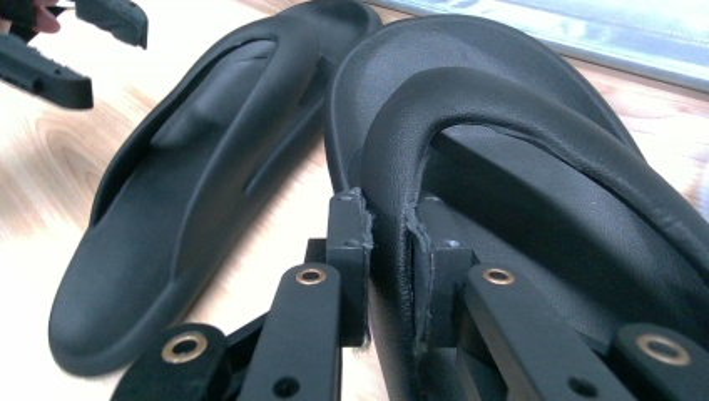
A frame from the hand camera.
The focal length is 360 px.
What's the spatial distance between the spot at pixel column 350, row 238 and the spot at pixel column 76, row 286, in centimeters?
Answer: I get 20.0 cm.
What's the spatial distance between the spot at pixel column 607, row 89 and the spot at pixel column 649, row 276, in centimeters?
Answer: I get 13.1 cm.
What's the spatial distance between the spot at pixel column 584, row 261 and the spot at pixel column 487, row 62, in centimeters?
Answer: I get 9.9 cm.
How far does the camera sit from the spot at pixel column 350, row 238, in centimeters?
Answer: 8.0 cm.
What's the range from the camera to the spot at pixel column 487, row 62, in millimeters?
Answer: The depth is 169 mm.
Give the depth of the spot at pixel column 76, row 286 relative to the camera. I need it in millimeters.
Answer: The camera is 201 mm from the spot at pixel column 76, row 286.
